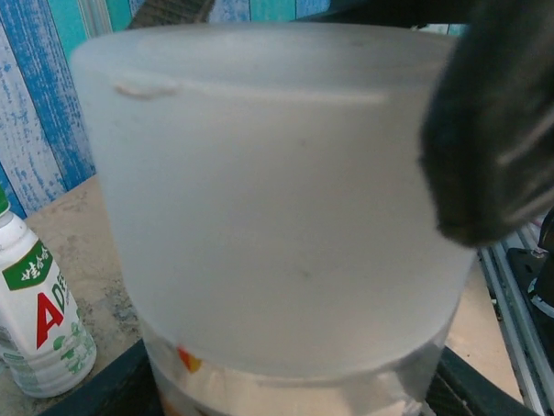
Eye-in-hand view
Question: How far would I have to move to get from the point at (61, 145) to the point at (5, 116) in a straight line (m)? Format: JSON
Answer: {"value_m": 0.111}

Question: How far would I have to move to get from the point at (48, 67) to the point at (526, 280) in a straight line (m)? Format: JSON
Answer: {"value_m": 0.810}

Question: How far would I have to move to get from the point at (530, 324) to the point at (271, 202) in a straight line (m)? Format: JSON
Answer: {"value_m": 0.459}

